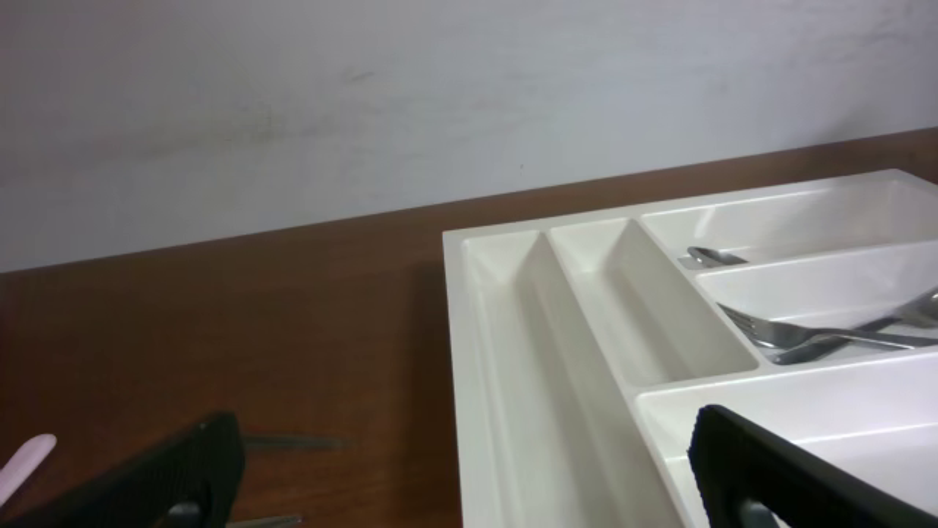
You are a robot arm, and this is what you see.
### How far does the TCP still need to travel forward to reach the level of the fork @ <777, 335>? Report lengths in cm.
21.2 cm

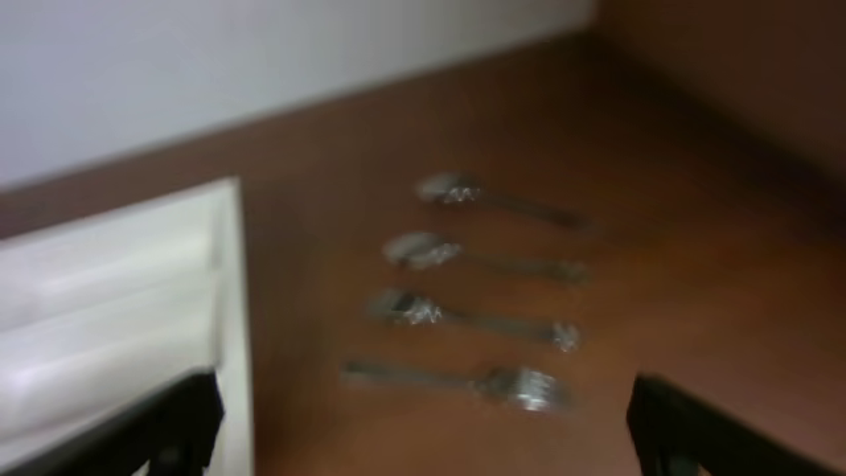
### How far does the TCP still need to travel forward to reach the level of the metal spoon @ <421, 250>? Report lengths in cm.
31.1 cm

